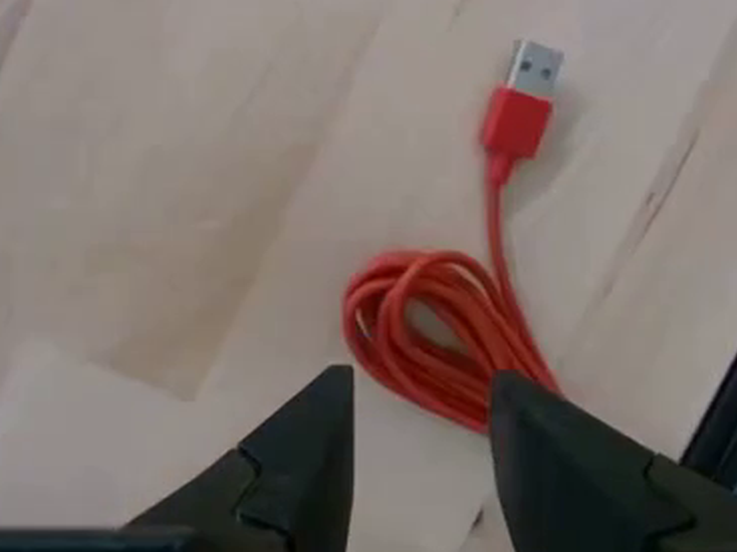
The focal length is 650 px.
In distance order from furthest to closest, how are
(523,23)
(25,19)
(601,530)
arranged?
(523,23), (25,19), (601,530)

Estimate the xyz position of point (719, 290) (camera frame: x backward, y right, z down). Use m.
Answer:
(-0.204, 0.110, 0.004)

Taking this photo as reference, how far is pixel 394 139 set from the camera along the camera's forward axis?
17.7 cm

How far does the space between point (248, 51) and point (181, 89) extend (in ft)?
0.064

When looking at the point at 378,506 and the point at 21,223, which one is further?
the point at 378,506

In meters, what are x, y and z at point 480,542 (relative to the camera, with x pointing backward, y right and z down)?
(-0.201, 0.035, 0.083)

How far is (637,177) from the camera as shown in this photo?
193 mm

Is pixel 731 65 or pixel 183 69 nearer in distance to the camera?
pixel 183 69

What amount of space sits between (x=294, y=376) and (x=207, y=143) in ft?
0.219

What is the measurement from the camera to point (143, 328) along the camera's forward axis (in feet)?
0.560

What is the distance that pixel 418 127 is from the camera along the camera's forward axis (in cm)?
17.8

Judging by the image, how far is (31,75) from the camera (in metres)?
0.157

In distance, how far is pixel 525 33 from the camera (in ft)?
0.590

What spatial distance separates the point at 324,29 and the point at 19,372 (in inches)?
4.68

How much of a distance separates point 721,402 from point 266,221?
0.154 m

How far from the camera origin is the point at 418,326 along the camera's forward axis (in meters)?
0.177

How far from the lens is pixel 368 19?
0.560 feet
